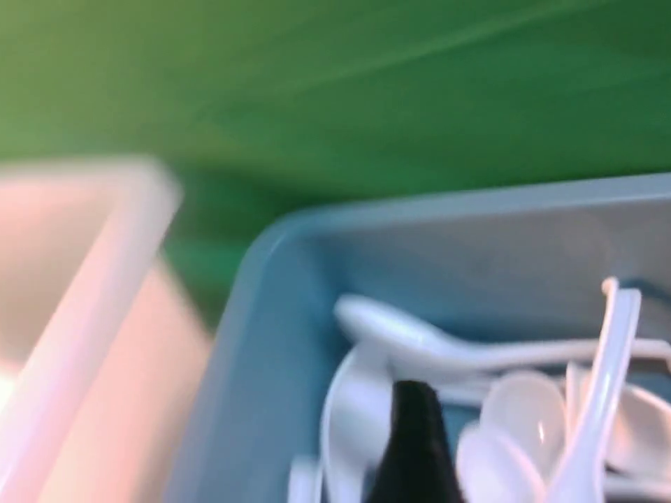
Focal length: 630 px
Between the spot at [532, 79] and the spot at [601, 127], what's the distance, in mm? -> 32 mm
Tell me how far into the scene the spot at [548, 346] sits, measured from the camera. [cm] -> 25.5 cm
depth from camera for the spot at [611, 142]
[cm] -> 24.3 cm
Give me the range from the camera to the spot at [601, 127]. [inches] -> 9.4 in
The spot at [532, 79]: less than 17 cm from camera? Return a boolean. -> False
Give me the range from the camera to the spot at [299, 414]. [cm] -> 26.8 cm
